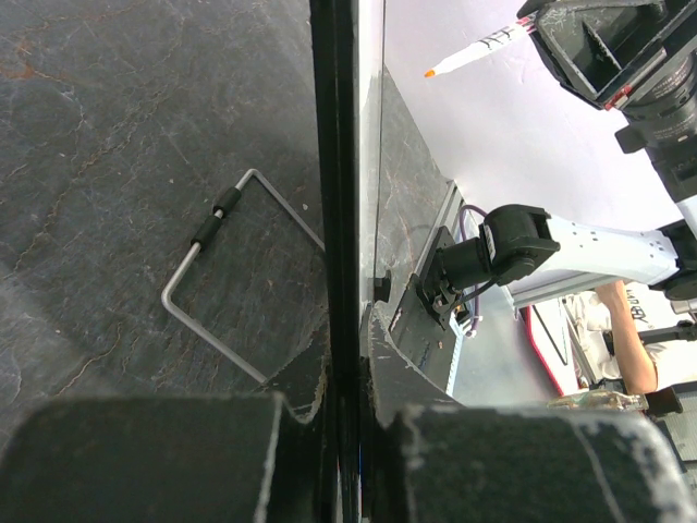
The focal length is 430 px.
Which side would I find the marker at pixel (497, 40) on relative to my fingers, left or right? Right
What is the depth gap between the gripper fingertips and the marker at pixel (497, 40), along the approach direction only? Approx. 0.201 m
